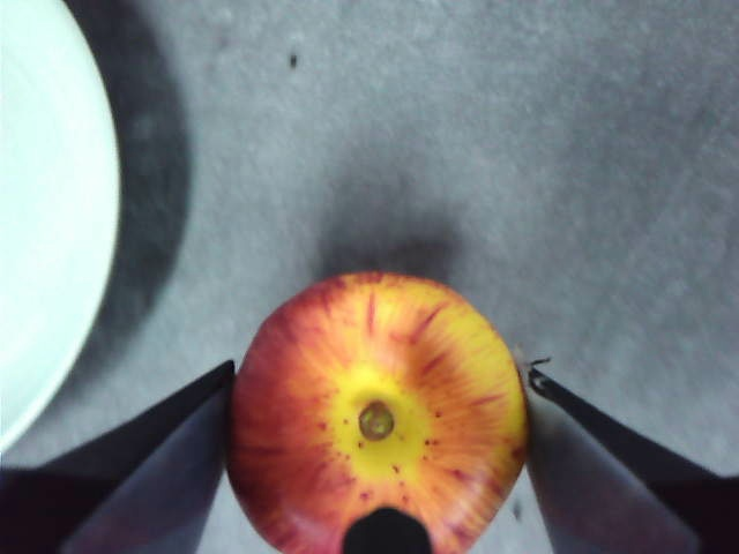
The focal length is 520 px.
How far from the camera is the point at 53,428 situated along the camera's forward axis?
0.576ft

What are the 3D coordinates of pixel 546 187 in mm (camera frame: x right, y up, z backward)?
(55, 29, -170)

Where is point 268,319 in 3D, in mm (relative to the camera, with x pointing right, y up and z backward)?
(-25, -10, -119)

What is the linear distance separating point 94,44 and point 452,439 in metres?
0.174

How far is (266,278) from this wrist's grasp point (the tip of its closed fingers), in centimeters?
6.0

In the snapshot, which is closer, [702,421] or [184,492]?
[184,492]

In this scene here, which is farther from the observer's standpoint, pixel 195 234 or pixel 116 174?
pixel 195 234

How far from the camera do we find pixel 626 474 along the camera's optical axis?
8.5 centimetres

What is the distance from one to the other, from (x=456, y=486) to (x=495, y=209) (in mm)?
96

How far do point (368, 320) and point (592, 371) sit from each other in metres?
0.095

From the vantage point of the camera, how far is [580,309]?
6.67 inches

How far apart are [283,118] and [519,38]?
3.23 inches

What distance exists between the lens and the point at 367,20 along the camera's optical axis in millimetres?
174

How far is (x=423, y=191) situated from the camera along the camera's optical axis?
0.172 m

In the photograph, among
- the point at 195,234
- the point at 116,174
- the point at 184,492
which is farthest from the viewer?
the point at 195,234

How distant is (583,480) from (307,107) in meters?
0.136

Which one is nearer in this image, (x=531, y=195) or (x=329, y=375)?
(x=329, y=375)

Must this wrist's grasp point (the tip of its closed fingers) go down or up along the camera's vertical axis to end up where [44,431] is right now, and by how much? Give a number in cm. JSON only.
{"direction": "down", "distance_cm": 2.7}

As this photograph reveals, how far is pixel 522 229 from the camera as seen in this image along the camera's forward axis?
0.171 metres

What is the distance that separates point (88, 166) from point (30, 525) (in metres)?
0.130

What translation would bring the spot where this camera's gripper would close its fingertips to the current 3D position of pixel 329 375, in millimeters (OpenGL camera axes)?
(-10, 5, 28)

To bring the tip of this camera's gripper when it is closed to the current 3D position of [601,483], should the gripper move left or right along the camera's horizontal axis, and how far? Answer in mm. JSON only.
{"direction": "right", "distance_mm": 39}

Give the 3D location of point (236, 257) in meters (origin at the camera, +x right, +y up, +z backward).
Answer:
(-0.048, 0.006, -0.174)

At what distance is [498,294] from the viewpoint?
0.170m

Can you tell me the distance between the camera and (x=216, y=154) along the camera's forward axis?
0.574 feet

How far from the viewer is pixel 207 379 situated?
0.115 metres

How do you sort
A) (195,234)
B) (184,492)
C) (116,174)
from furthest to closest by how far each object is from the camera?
1. (195,234)
2. (116,174)
3. (184,492)
